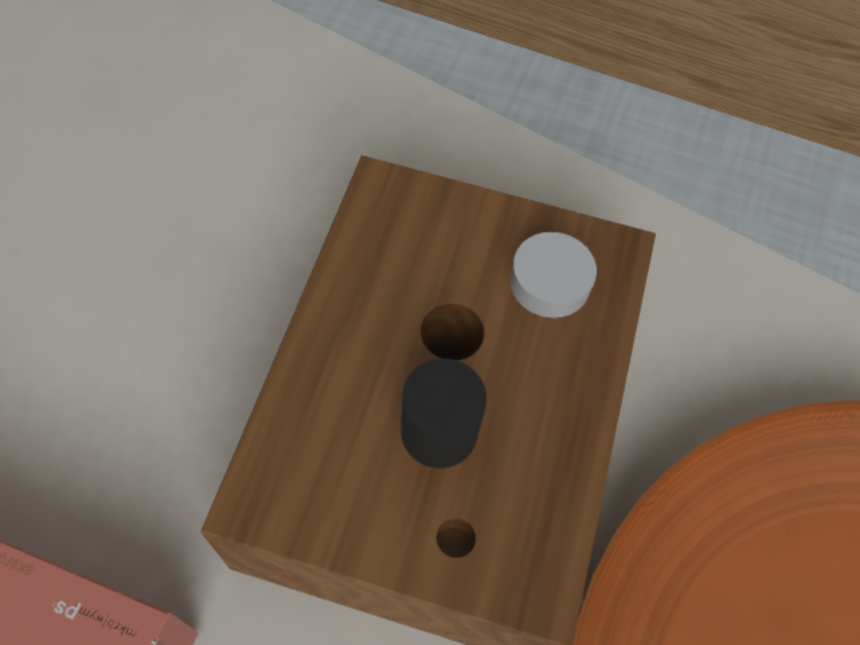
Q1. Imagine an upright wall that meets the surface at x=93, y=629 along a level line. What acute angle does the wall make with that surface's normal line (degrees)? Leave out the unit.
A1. 0

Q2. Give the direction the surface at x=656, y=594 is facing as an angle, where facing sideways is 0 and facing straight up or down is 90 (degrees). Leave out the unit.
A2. 64

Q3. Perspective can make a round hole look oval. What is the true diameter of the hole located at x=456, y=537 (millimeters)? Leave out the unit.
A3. 12

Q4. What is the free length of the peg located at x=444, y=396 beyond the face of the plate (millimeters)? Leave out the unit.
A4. 28

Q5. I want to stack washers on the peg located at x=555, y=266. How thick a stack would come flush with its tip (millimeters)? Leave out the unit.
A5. 10

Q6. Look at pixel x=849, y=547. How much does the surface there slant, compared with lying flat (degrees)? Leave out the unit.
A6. 0

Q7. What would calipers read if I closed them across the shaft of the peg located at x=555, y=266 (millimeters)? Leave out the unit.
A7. 28

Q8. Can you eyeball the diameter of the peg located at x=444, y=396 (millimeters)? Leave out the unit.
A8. 24

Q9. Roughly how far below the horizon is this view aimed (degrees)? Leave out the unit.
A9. 62

